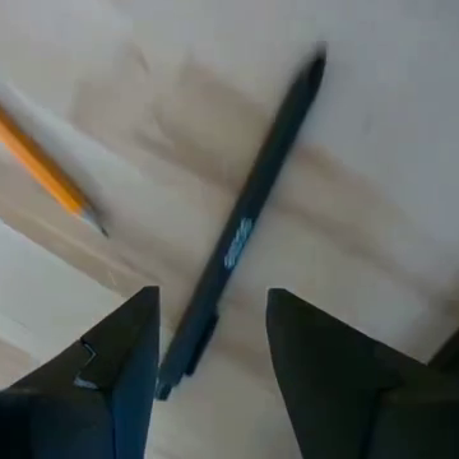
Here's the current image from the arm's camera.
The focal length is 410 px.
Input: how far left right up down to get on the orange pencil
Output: left by 7.2 cm / up by 3.9 cm
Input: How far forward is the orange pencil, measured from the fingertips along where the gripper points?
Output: 5.4 cm
